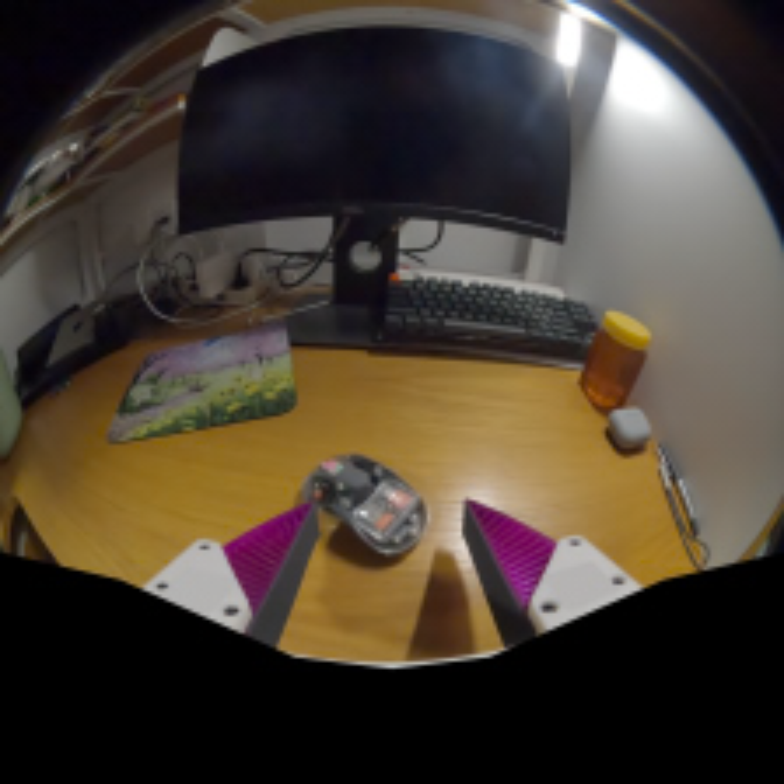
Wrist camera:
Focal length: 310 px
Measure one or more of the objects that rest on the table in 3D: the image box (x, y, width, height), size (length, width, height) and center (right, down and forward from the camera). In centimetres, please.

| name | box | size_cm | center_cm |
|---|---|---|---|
| transparent computer mouse | [301, 455, 126, 101] | [9.4, 5.2, 3.1] | [-1.9, 8.2, 21.7] |

